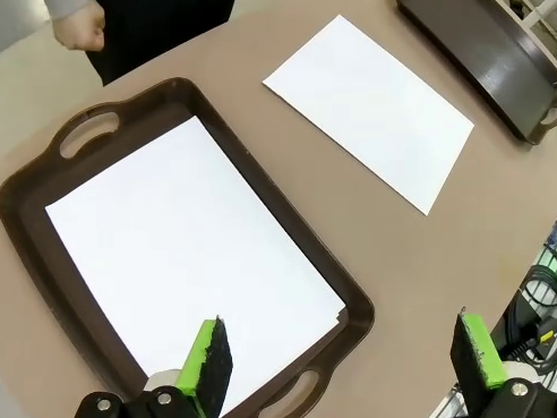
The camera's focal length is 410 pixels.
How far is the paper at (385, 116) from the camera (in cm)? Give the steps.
True size: about 29.8 cm
Edges: (301, 48), (451, 169)
Size in pixels = sqrt((451 - 301)^2 + (169 - 48)^2) = 193 px
Distance = focal length * true size / size in pixels = 410 * 29.8 / 193 = 63.3 cm
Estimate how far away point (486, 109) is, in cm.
70.5
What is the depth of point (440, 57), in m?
0.70
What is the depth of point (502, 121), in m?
0.71
